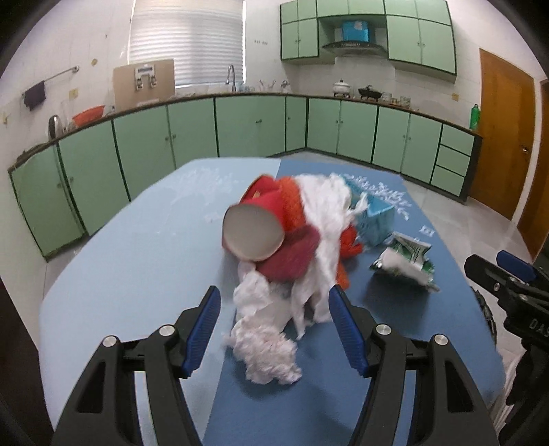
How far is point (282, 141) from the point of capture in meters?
2.248

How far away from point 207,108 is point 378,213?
171.6 cm

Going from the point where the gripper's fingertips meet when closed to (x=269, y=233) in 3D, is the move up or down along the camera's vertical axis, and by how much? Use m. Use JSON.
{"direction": "up", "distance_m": 0.035}

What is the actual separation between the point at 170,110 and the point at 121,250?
4.846ft

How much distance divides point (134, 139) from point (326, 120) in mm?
2076

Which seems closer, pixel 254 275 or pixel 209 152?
pixel 254 275

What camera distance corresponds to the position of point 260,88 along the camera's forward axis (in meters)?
2.233

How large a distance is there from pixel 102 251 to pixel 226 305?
224mm

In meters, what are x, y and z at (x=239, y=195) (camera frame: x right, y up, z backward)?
(-0.062, 0.067, -0.366)

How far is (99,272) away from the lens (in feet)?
0.662

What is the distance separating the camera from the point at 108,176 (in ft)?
3.533

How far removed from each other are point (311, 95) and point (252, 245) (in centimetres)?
271.2

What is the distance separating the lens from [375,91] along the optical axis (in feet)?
5.787

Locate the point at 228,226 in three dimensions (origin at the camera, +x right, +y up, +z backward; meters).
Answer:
(-0.037, 0.006, -0.166)

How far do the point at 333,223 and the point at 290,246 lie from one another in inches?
1.53

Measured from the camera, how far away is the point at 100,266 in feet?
0.692

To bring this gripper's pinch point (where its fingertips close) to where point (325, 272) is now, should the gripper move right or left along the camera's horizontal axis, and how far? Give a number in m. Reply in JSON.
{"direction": "right", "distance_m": 0.034}

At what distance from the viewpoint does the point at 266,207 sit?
6.50 inches

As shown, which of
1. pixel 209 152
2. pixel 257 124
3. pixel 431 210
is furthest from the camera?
pixel 257 124

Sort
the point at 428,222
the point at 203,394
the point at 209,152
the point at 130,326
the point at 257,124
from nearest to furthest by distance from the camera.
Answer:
the point at 203,394
the point at 130,326
the point at 428,222
the point at 209,152
the point at 257,124

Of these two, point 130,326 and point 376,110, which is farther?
point 376,110

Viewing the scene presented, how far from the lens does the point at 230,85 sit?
1.850 m

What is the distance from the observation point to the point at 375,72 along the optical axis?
185.0cm

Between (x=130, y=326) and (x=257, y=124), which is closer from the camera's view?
(x=130, y=326)

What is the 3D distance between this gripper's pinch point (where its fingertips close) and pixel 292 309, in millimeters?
37

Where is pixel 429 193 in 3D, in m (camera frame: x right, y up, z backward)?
(1.534, 0.395, -1.638)

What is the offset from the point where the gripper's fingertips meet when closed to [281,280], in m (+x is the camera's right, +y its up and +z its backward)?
(0.006, -0.002, -0.030)
